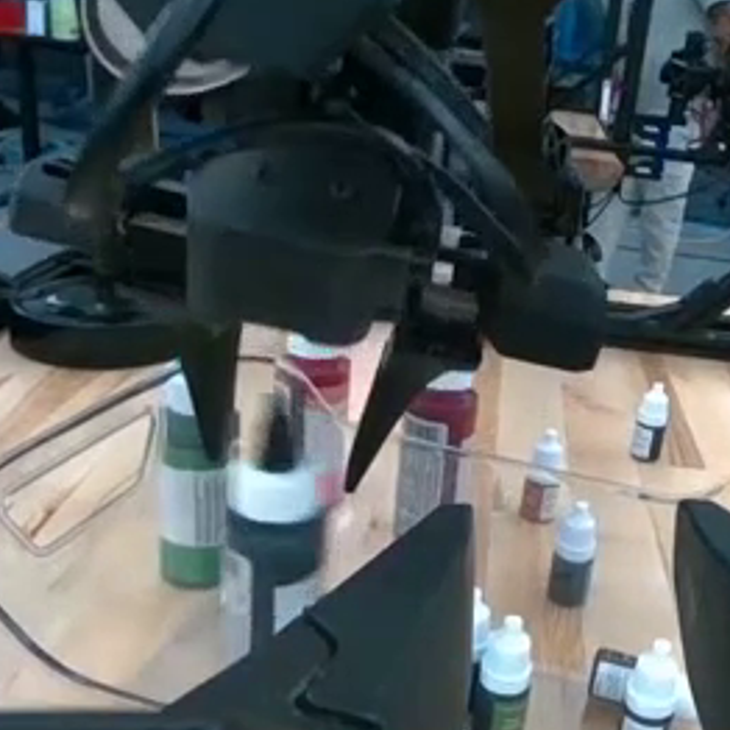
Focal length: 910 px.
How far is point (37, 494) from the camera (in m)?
0.45
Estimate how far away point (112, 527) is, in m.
0.43
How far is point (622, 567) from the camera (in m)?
0.45
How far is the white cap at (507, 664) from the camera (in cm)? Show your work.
True span ≈ 2.7 cm
Edge pixels: (507, 617), (507, 695)
Apparent span = 695 − 617 = 78 px
Distance = focal length × true span ÷ apparent span = 910 × 2.7 ÷ 78 = 31.5 cm
